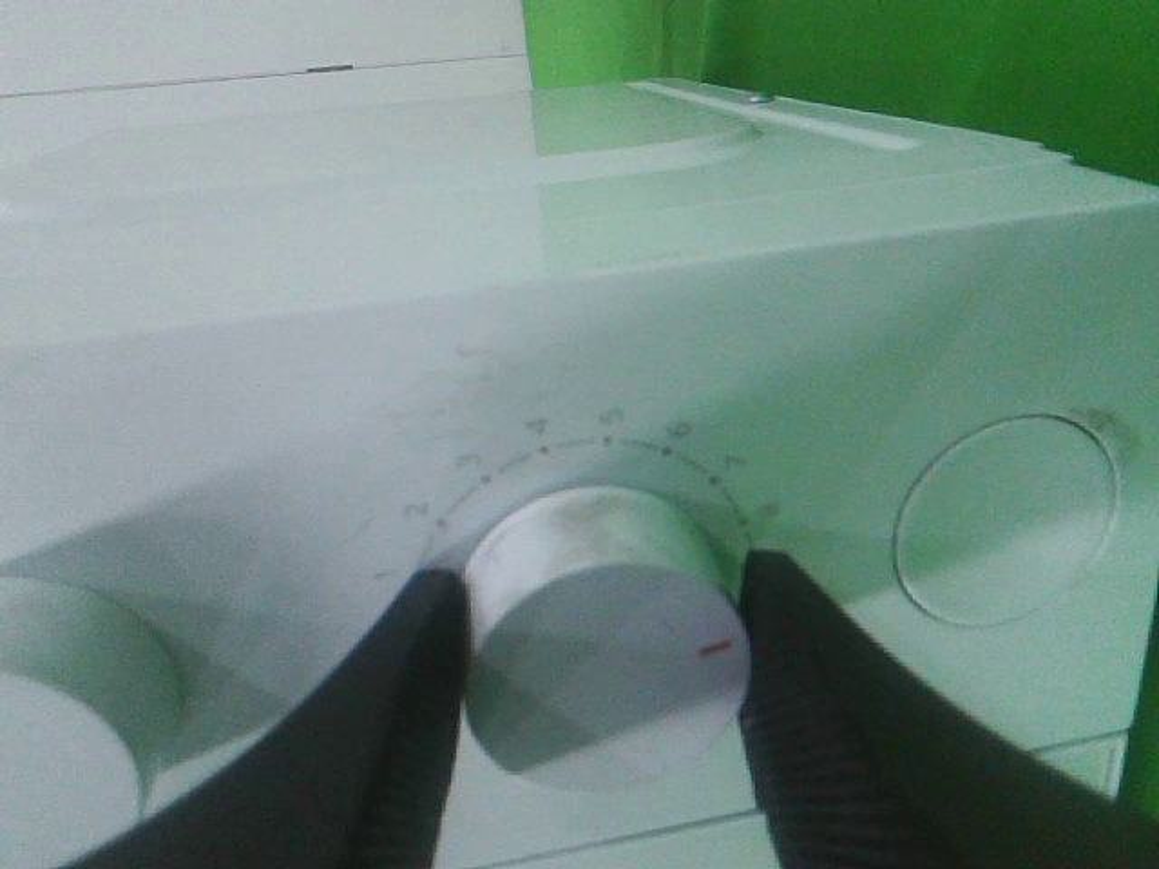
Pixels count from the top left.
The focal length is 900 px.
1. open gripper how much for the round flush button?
0.034 m
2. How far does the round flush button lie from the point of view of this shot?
0.127 m
